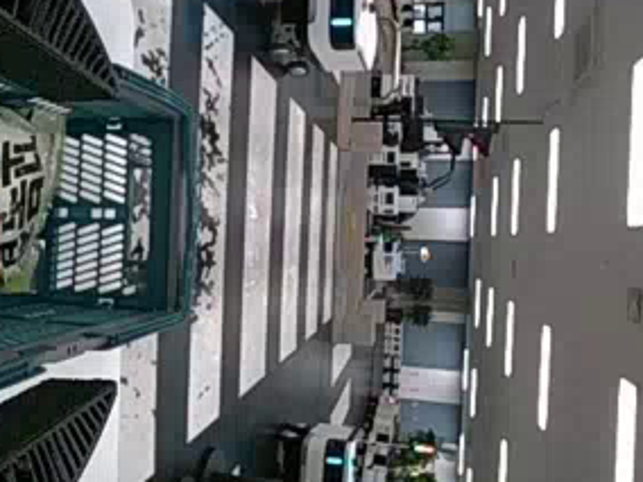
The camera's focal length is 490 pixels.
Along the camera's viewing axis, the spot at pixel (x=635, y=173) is 372 cm out.
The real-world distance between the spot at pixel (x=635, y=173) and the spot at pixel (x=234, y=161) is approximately 296 cm.
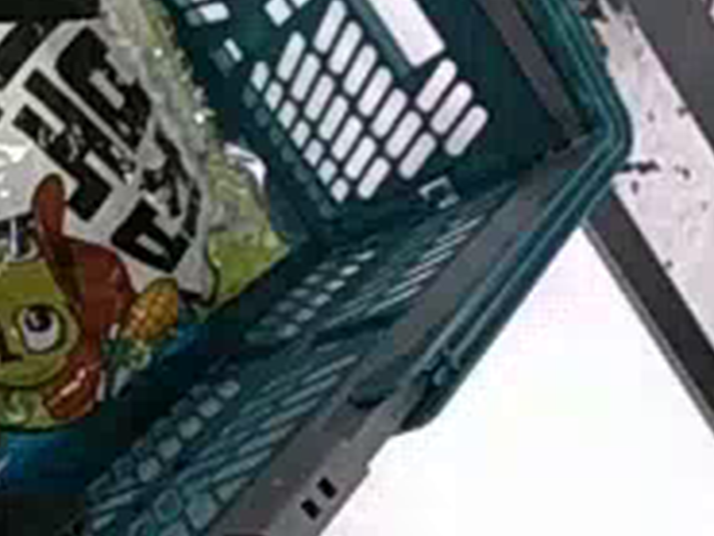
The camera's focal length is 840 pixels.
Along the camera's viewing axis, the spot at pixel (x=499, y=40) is 25 cm out.
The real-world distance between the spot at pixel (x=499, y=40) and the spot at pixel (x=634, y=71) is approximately 173 cm.
